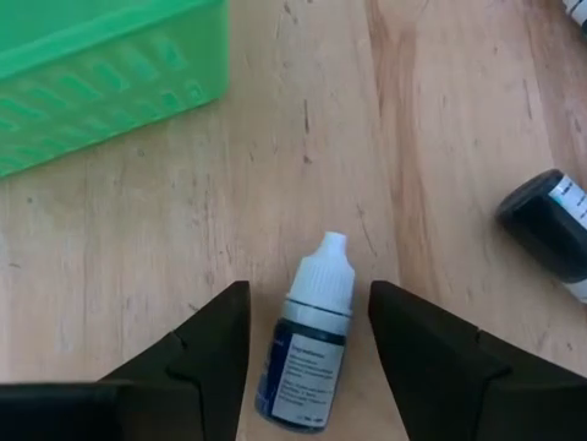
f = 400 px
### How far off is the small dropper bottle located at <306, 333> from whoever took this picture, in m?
Somewhere near 0.099 metres.

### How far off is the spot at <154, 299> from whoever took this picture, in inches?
It's roughly 4.4 inches from the lens.

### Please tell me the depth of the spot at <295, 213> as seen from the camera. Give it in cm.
Estimated at 11.6 centimetres.

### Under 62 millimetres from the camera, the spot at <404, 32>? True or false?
False

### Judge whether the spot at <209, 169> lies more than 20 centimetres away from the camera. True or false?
False

